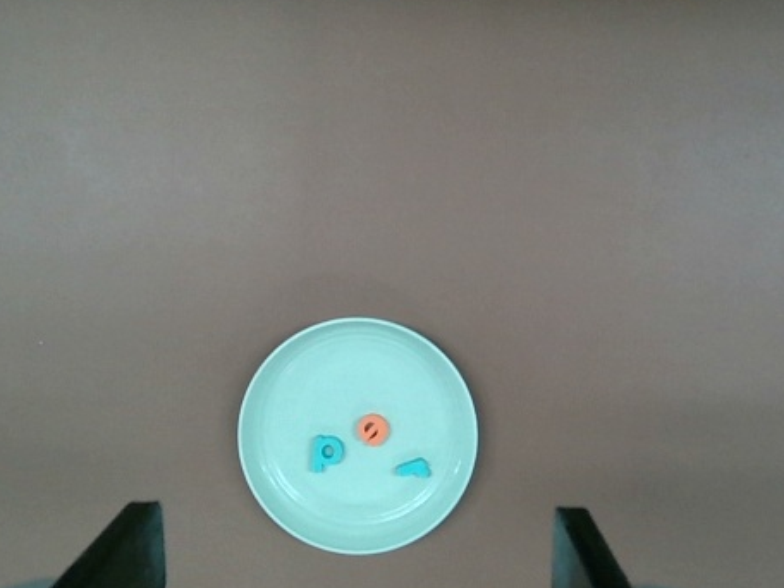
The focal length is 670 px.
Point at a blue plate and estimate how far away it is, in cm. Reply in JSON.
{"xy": [348, 490], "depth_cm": 56.9}
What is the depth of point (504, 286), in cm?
56.9
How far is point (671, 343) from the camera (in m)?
0.57
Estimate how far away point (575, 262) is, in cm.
56.7
